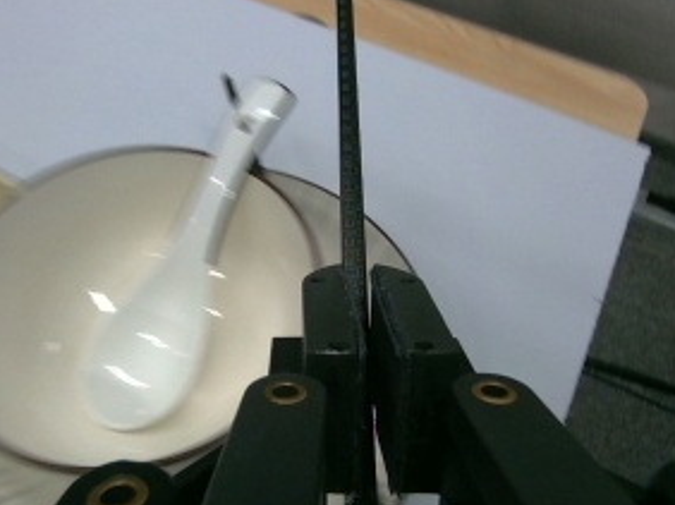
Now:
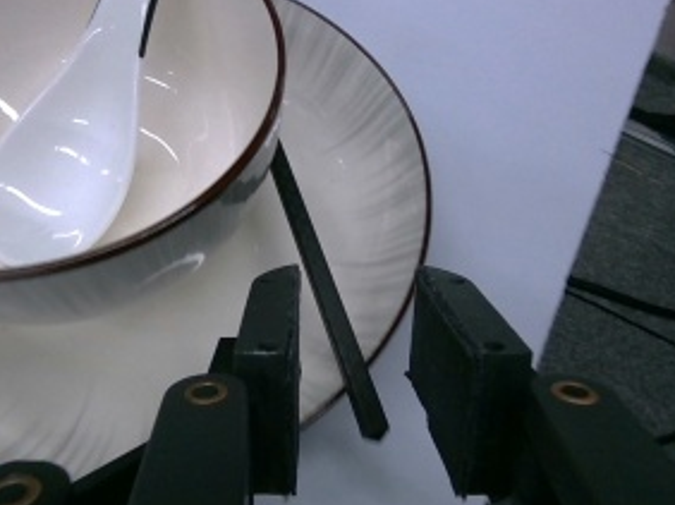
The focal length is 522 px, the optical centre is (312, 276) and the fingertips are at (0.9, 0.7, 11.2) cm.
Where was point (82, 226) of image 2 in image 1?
[167, 395]
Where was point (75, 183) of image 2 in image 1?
[159, 357]
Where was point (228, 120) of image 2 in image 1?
[276, 299]
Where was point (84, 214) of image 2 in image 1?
[169, 385]
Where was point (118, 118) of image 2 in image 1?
[191, 304]
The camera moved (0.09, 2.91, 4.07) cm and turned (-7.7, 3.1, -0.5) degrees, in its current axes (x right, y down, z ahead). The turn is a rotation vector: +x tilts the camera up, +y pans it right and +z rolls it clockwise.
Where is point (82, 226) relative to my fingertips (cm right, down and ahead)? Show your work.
Same point in image 1: (167, 395)
Lens distortion: small
Corrected for the turn = (167, 395) rotated by (7.7, -3.1, 0.5) degrees = (139, 323)
Parallax in y = 323 − 226 = 97 px
Pixels from centre = 323 − 276 = 47 px
Depth = (focal length × move down − pixels from centre × move ahead) ÷ parallax = (522 × 2.91 − 47 × 4.07) ÷ 97 = (1519.02 − 191.29) ÷ 97 = 1327.73 ÷ 97 = 13.7 cm
Right of the camera = (x − centre x) × depth ÷ focal length = (82 − 312) × 13.7 ÷ 522 = -6.0 cm
Down from the camera = (y − centre y) × depth ÷ focal length = (226 − 276) × 13.7 ÷ 522 = -1.3 cm
From the fingertips = (right, down, depth) − fingertips = (-6.0, -1.3, 13.7) − (0.9, 0.7, 11.2) = (-6.9, -2.0, 2.5) cm
Between the fingers? no
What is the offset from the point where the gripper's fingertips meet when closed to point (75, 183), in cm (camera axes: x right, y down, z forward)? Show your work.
Same point in image 1: (159, 357)
Lens distortion: small
Corrected for the turn = (159, 357) rotated by (7.7, -3.1, 0.5) degrees = (129, 286)
Parallax in y = 286 − 183 = 103 px
Pixels from centre = 286 − 276 = 10 px
Depth = (focal length × move down − pixels from centre × move ahead) ÷ parallax = (522 × 2.91 − 10 × 4.07) ÷ 103 = (1519.02 − 40.7) ÷ 103 = 1478.32 ÷ 103 = 14.4 cm
Right of the camera = (x − centre x) × depth ÷ focal length = (75 − 312) × 14.4 ÷ 522 = -6.5 cm
Down from the camera = (y − centre y) × depth ÷ focal length = (183 − 276) × 14.4 ÷ 522 = -2.6 cm
From the fingertips = (right, down, depth) − fingertips = (-6.5, -2.6, 14.4) − (0.9, 0.7, 11.2) = (-7.4, -3.3, 3.2) cm
Between the fingers? no
